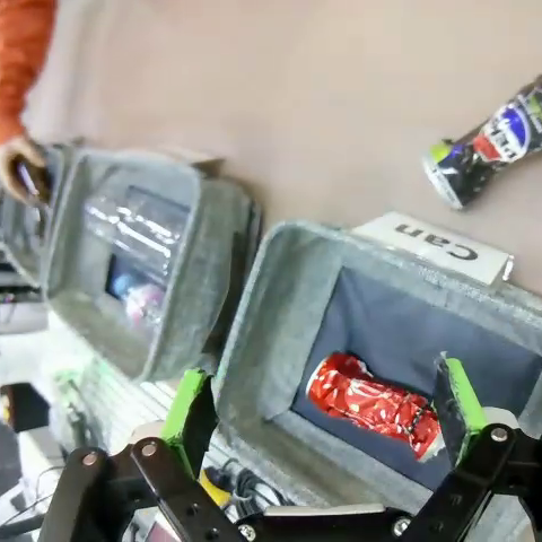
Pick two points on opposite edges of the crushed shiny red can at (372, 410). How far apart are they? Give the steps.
Real span ≈ 4.6 cm
Endpoints: (362, 428), (388, 382)
Span in pixels = √((388 - 362)² + (428 - 382)²) = 53 px
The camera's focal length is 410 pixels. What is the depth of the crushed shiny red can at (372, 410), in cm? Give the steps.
Depth = focal length · real span / span in pixels = 410 · 4.6 / 53 = 35.6 cm
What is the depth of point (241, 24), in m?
0.455
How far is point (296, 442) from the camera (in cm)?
39.9
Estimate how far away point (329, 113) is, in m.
0.396
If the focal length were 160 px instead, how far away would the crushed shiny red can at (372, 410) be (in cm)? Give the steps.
Depth = focal length · real span / span in pixels = 160 · 4.6 / 53 = 13.9 cm
